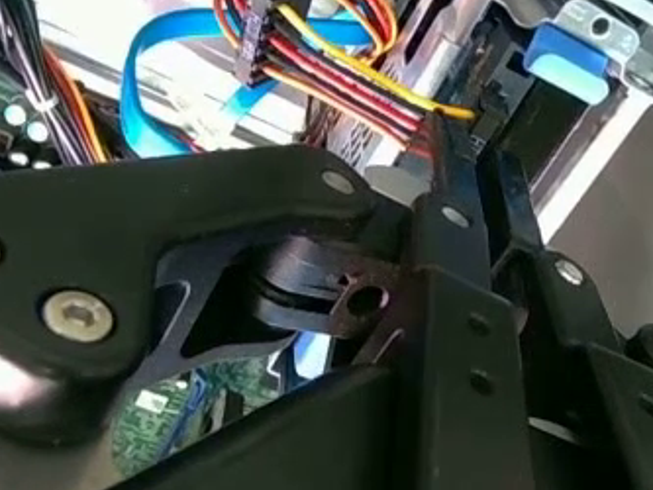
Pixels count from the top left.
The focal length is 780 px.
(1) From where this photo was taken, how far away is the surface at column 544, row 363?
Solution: 112 millimetres
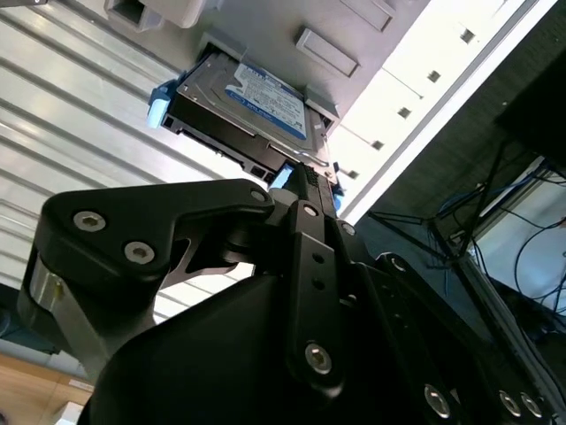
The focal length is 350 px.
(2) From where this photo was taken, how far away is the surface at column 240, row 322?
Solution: 74 millimetres
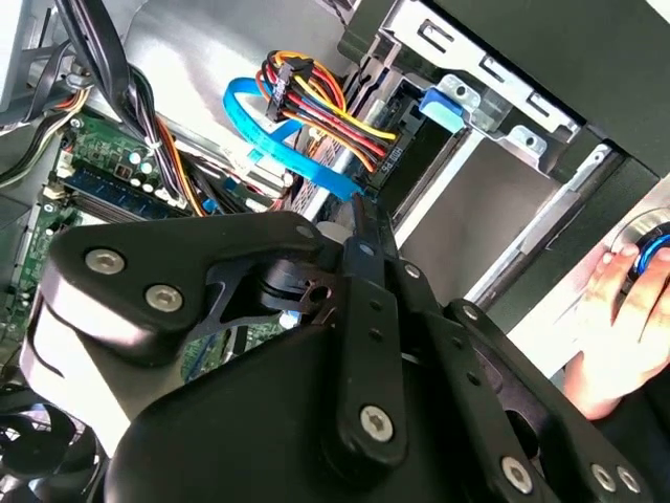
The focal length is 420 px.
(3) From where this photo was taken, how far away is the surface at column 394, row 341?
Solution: 86 millimetres
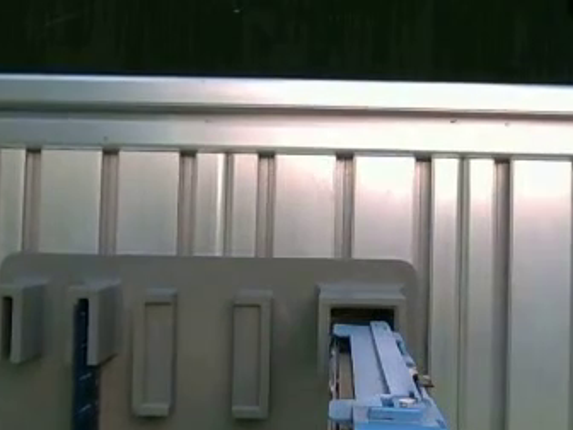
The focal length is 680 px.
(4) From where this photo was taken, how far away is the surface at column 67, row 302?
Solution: 339 millimetres
